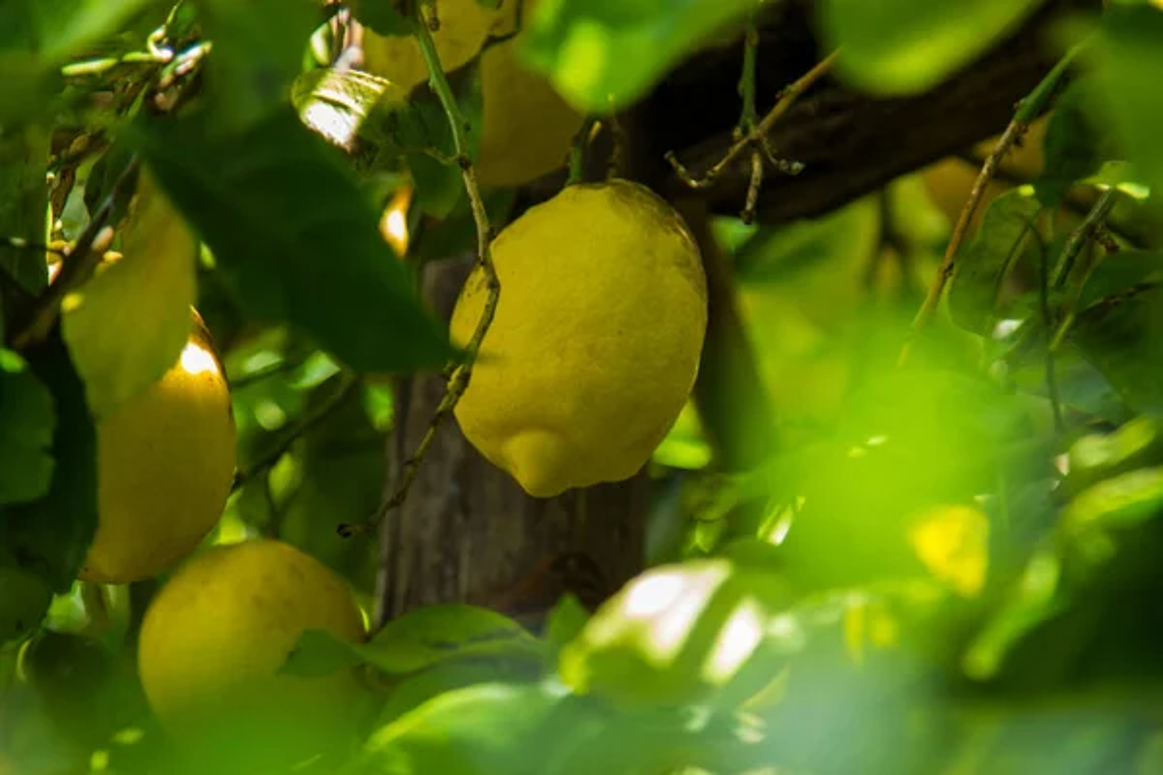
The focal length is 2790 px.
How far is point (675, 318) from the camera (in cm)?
80.9
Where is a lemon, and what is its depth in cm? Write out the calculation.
Position in the image: (584, 336)
Endpoints: (534, 495), (634, 185)
Size in pixels = sqrt((634 - 534)**2 + (495 - 185)**2) = 326 px
Real size ~ 9.5 cm
Depth = focal length * real size / size in pixels = 2790 * 9.5 / 326 = 81.3 cm
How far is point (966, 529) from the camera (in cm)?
57.0
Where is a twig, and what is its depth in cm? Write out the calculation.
Position in the image: (979, 185)
Endpoints: (898, 363), (1080, 45)
Size in pixels = sqrt((1080 - 898)**2 + (363 - 45)**2) = 366 px
Real size ~ 11.4 cm
Depth = focal length * real size / size in pixels = 2790 * 11.4 / 366 = 86.9 cm
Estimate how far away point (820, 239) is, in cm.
130.6
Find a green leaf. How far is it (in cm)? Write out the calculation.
Position in the image: (297, 239)
Endpoints: (150, 123), (437, 367)
Size in pixels = sqrt((437 - 150)**2 + (367 - 123)**2) = 377 px
Real size ~ 8.8 cm
Depth = focal length * real size / size in pixels = 2790 * 8.8 / 377 = 65.1 cm
